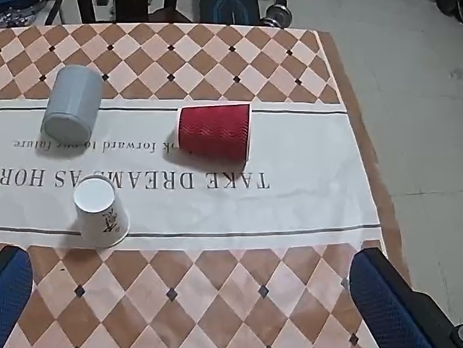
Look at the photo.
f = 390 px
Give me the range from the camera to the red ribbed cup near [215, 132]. 50.3 centimeters.
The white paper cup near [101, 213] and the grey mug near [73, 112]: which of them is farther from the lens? The grey mug.
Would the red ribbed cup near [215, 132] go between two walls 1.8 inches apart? No.
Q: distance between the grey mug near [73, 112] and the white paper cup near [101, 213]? 16.5 centimeters.
